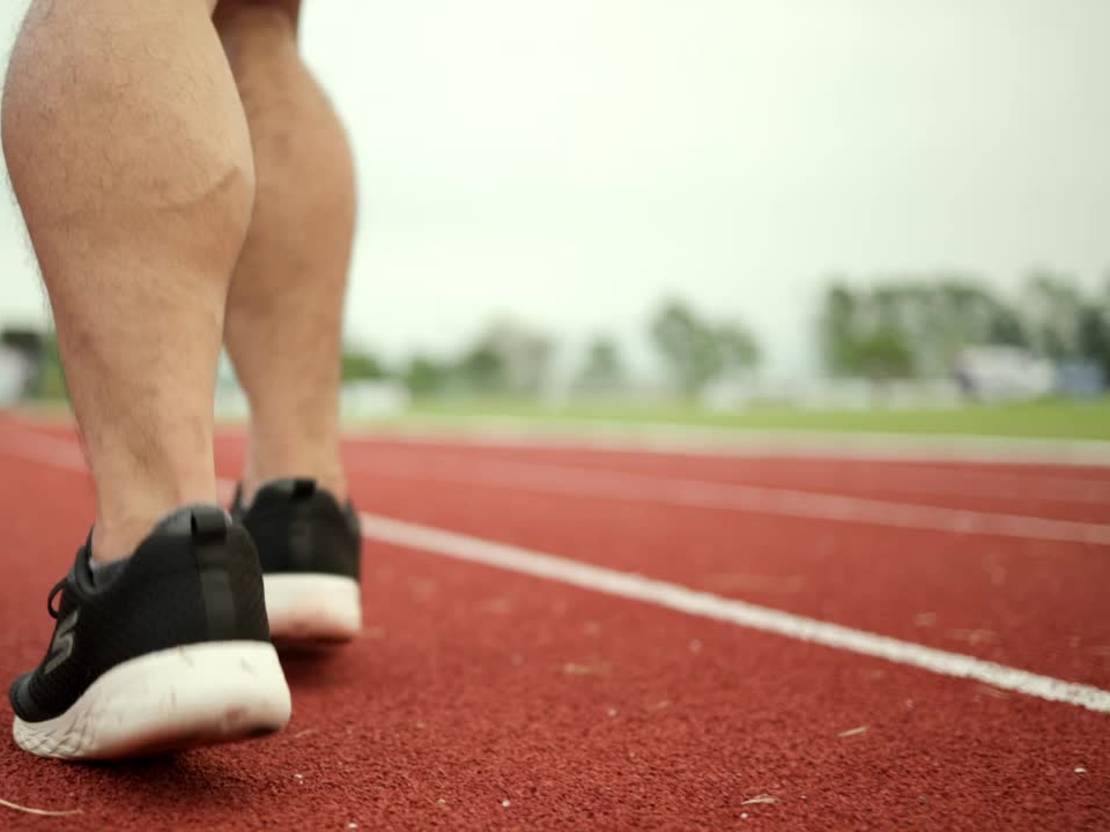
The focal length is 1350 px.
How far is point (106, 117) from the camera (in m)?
0.69
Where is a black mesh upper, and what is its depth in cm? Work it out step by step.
Location: (149, 607)
Edges: (10, 693), (250, 546)
Size in pixels = √((250 − 10)² + (693 − 546)²) = 281 px
Physical size ≈ 13.6 cm
Depth = focal length × physical size / size in pixels = 1350 × 13.6 / 281 = 65.3 cm
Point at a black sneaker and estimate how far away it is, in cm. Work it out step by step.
Location: (157, 648)
Edges: (21, 747), (258, 574)
Size in pixels = √((258 − 21)² + (747 − 574)²) = 293 px
Physical size ≈ 14.0 cm
Depth = focal length × physical size / size in pixels = 1350 × 14.0 / 293 = 64.5 cm
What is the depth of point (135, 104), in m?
0.69
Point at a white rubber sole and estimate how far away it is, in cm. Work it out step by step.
Location: (170, 704)
Edges: (13, 738), (282, 677)
Size in pixels = √((282 − 13)² + (738 − 677)²) = 276 px
Physical size ≈ 12.9 cm
Depth = focal length × physical size / size in pixels = 1350 × 12.9 / 276 = 63.1 cm
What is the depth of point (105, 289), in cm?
68.4
